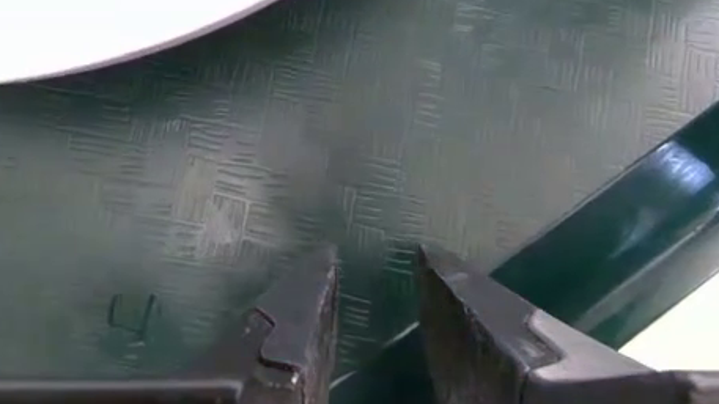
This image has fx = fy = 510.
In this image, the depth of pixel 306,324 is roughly 7.0 centimetres.
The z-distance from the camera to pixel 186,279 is 11.4 centimetres.
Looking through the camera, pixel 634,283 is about 11.9 centimetres away.
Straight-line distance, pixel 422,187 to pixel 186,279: 5.7 centimetres.
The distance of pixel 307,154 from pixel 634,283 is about 8.0 centimetres.
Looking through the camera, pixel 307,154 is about 11.6 centimetres away.
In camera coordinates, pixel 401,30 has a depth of 11.9 centimetres.
